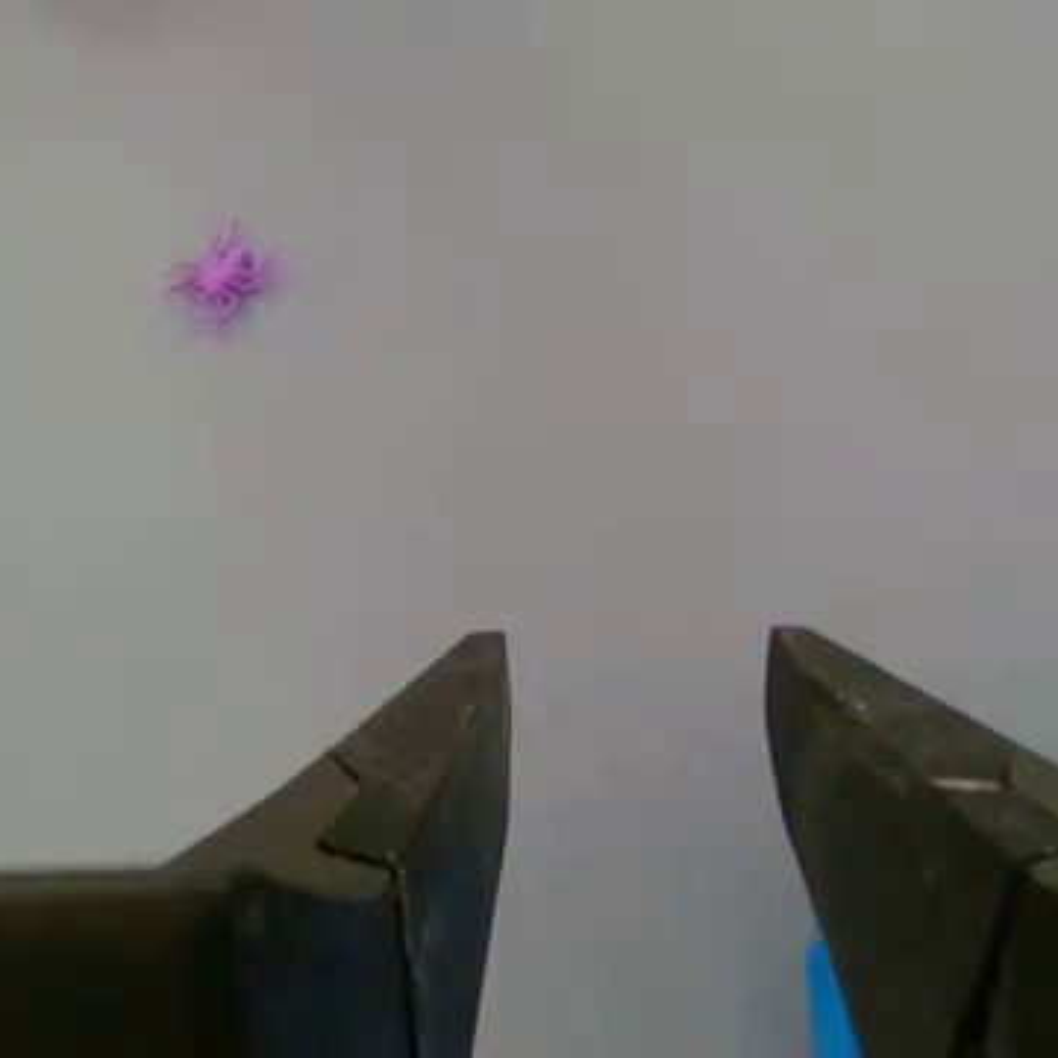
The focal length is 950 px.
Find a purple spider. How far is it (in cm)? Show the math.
Location: (216, 280)
Edge pixels: (192, 305), (251, 246)
Span in pixels = sqrt((251 - 192)^2 + (305 - 246)^2) = 83 px
True span ≈ 2.3 cm
Distance = focal length * true span / span in pixels = 950 * 2.3 / 83 = 26.3 cm
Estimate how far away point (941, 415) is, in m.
0.225
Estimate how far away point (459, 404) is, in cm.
24.4
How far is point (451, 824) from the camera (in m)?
0.072
